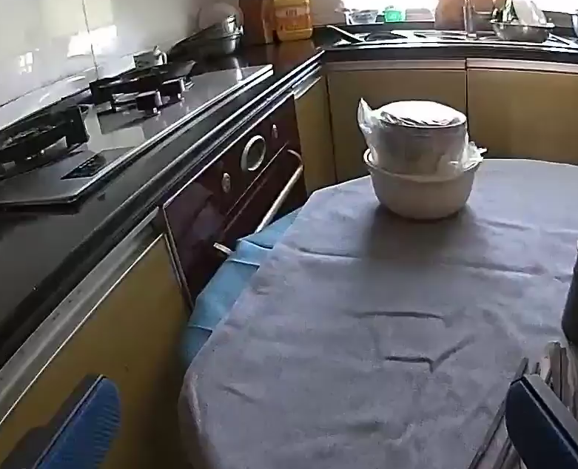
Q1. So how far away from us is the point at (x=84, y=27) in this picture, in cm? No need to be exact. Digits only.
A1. 109

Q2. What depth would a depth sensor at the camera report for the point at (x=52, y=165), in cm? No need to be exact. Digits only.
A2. 60

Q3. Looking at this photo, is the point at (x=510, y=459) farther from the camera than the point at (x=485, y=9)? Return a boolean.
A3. False

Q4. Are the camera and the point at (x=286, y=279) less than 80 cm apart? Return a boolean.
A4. True

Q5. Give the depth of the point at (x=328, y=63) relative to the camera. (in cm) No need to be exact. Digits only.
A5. 131

